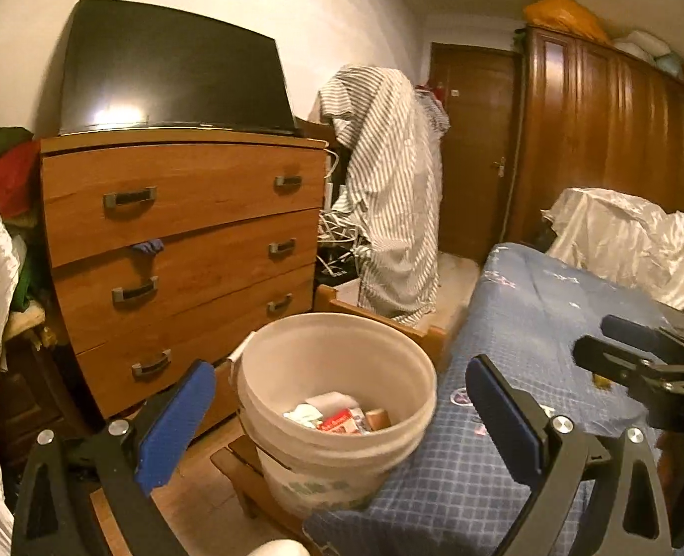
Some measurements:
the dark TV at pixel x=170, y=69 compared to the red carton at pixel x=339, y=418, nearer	red carton
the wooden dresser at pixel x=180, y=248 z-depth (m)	0.549
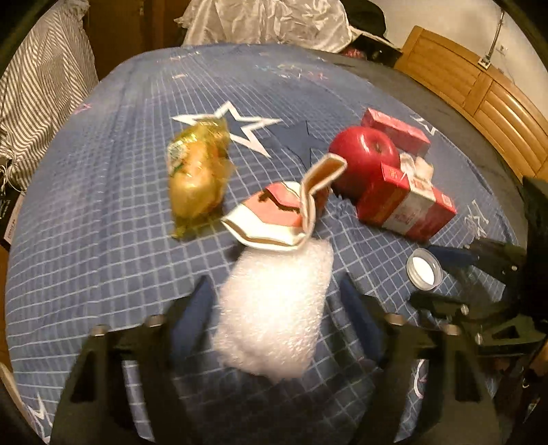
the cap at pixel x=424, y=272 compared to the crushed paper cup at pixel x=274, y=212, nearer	crushed paper cup
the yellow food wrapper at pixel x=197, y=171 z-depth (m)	0.138
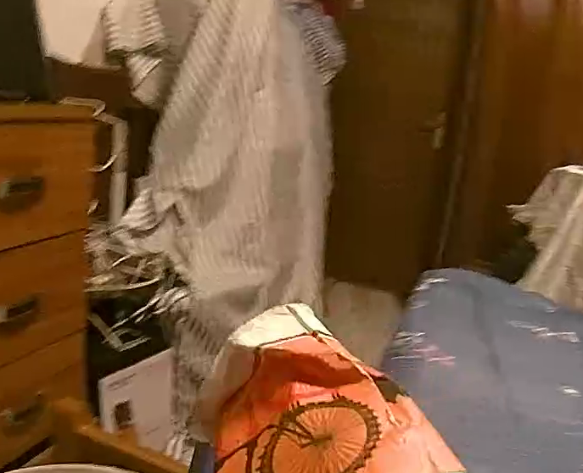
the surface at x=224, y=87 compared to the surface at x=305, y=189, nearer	surface at x=224, y=87
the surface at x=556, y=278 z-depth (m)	1.494
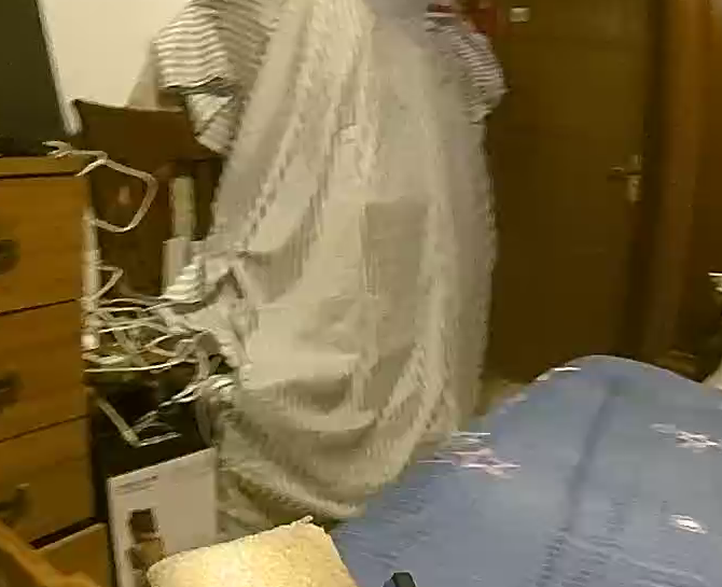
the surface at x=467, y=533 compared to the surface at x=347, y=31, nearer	surface at x=467, y=533
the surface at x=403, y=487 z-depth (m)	0.617
